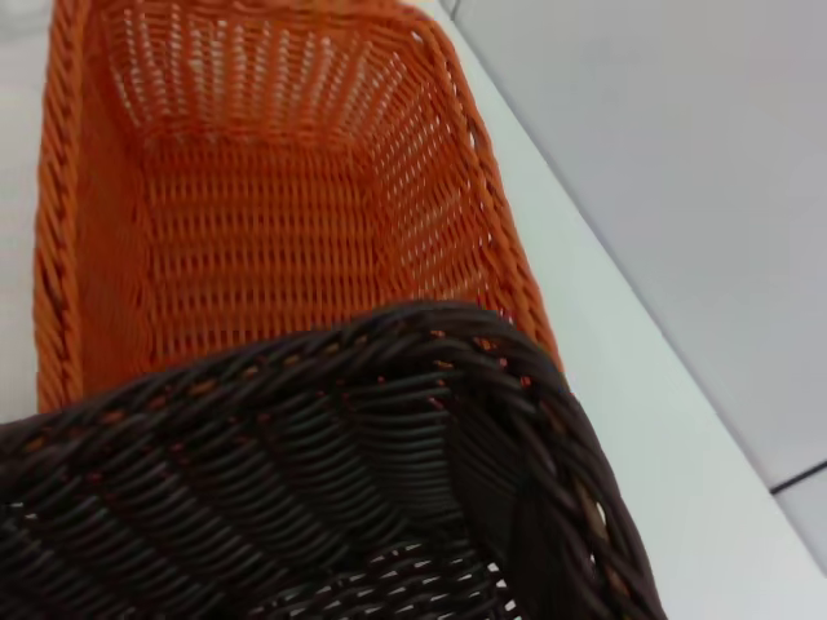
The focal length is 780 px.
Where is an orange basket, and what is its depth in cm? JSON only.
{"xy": [260, 194], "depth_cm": 43.8}
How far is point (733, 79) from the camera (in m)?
0.428
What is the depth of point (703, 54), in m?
0.440
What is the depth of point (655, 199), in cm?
48.8
